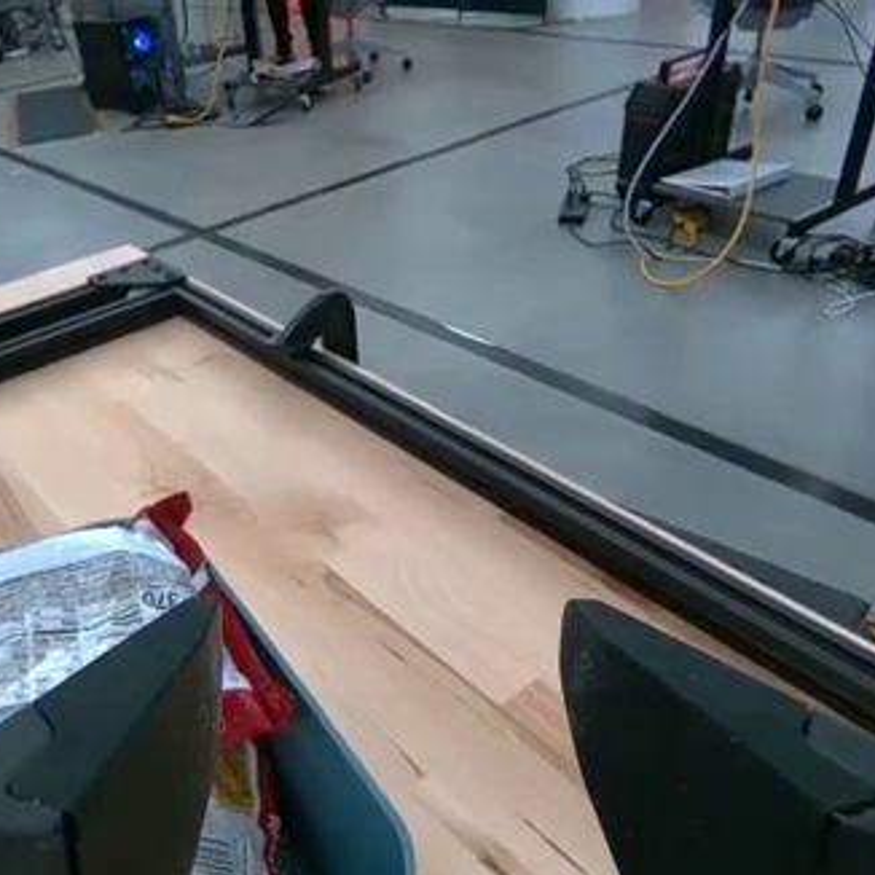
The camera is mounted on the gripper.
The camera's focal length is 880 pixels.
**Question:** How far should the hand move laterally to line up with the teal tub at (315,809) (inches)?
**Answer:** left: 0.4 in

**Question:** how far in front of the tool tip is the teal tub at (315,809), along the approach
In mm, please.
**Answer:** 129 mm

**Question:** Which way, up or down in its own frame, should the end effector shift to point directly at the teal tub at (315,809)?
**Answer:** down

